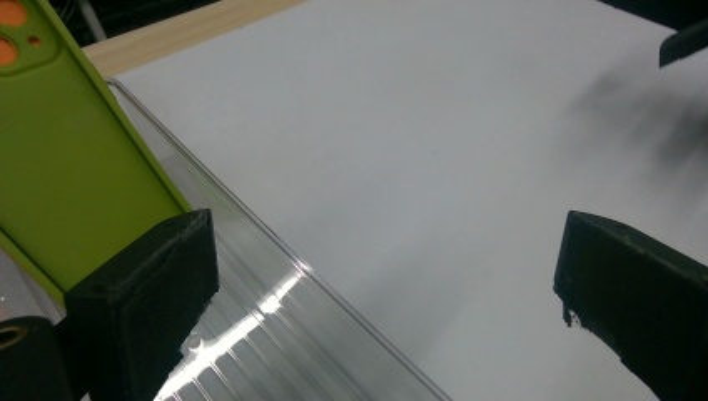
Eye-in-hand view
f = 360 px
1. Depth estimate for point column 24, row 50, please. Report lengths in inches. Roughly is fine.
6 in
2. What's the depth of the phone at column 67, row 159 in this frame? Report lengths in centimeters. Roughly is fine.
18 cm
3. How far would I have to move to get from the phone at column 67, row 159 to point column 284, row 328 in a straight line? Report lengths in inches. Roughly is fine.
5 in
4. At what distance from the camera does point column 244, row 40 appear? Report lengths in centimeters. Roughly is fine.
36 cm
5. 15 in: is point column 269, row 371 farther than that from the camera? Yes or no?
No
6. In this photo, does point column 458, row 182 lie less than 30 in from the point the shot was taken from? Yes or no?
Yes
